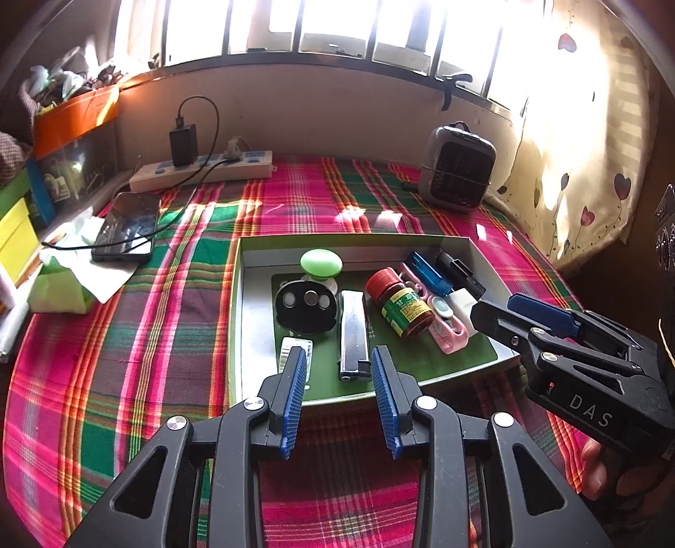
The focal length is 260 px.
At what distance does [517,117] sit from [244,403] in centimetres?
75.0

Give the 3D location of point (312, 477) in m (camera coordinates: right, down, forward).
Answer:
(-0.014, 0.114, 0.124)

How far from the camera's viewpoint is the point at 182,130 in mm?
305

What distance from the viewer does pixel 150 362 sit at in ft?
0.506

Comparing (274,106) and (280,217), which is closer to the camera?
(280,217)

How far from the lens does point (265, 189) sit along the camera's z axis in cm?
35.1

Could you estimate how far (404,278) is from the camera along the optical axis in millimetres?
236

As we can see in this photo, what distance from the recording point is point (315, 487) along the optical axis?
120 mm

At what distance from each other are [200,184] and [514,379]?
449mm

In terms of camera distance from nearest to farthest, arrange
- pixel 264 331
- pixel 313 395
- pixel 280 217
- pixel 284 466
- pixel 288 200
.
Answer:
1. pixel 284 466
2. pixel 313 395
3. pixel 264 331
4. pixel 280 217
5. pixel 288 200

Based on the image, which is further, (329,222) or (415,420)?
(329,222)

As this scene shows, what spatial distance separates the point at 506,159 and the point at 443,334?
55.5cm

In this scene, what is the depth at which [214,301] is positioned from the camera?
0.204m

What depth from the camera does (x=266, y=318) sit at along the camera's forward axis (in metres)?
0.198

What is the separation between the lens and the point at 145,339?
0.547ft

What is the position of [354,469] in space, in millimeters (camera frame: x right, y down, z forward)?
(11, 112, 130)

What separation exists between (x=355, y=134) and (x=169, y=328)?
0.481 m

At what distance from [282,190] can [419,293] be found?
24.9cm

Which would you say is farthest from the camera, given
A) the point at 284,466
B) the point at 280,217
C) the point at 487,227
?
the point at 487,227

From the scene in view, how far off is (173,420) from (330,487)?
10.8cm

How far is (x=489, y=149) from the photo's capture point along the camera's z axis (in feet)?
1.031

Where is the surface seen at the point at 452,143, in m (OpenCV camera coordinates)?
(0.172, -0.214, 0.317)

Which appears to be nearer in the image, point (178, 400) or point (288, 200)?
point (178, 400)
